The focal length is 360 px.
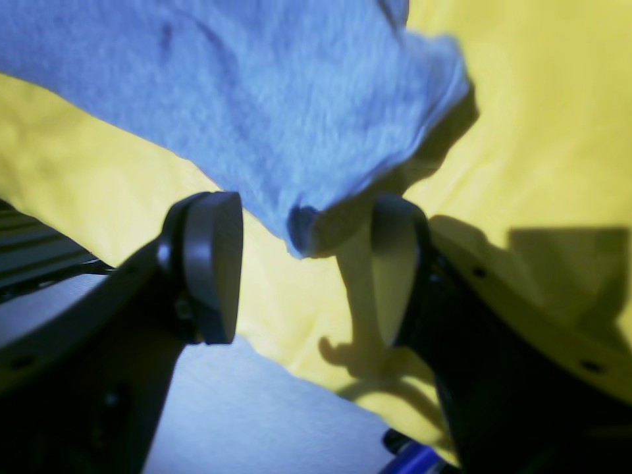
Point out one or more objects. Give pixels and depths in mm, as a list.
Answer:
- yellow cloth (572, 131): 158 mm

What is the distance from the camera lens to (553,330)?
6.4 cm

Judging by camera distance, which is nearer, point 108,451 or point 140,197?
point 108,451

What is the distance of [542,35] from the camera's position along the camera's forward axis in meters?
0.152

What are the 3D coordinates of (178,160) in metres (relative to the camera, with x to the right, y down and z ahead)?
(-0.085, -0.047, 0.219)

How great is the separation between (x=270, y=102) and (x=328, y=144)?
0.040 metres

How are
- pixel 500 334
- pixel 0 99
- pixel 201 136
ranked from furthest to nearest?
1. pixel 0 99
2. pixel 201 136
3. pixel 500 334

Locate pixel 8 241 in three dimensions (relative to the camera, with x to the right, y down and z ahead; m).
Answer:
(-0.353, 0.006, 0.398)

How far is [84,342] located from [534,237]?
0.183 metres

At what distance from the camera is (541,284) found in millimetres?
178

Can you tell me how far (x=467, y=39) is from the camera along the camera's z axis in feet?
0.524

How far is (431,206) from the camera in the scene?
184 millimetres

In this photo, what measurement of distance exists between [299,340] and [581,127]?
0.181 metres

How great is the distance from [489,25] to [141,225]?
22.6 centimetres

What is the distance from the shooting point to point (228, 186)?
198 millimetres

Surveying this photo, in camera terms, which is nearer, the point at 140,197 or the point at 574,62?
the point at 574,62

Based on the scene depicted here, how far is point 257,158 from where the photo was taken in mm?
188

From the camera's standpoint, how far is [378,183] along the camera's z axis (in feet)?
0.609
